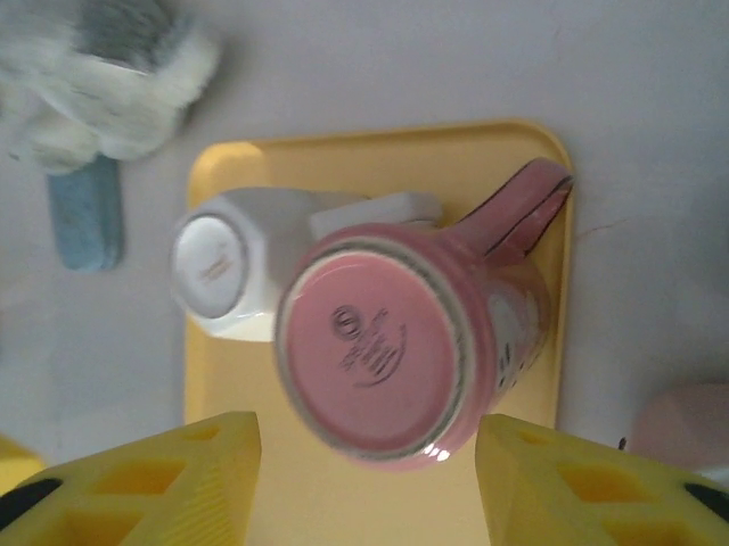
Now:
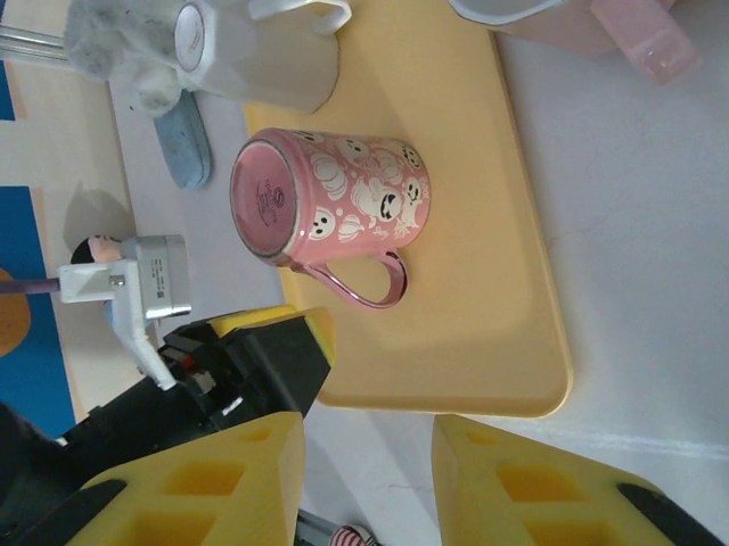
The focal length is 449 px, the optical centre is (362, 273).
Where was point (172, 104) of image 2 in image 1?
[81, 164]
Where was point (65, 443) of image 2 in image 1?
moved
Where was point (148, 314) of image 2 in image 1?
moved
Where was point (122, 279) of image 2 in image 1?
moved
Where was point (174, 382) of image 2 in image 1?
out of view
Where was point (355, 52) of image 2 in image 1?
hidden
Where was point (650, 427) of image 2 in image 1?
out of view
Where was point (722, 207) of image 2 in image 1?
out of view
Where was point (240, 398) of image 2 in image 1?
out of view
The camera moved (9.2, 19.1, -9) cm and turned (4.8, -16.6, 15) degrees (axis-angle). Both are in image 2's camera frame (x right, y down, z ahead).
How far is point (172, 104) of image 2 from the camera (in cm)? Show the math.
Match in image 1: (81, 164)
Lens distortion: small
With the camera's turn undone = (81, 164) rotated by (-4.8, 16.6, -15) degrees = (228, 264)
Disparity in y = 264 − 104 = 160 px
Pixels from centre = 264 − 273 = -9 px
Depth = (focal length × move down − pixels from centre × move ahead) ÷ disparity = (449 × 19.1 − (-9) × (-9)) ÷ 160 = (8575.9 − 81) ÷ 160 = 8494.9 ÷ 160 = 53.1 cm
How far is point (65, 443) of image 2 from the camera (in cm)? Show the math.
Match in image 1: it moved, so can't triangulate
Estimated depth ≈ 21.6 cm
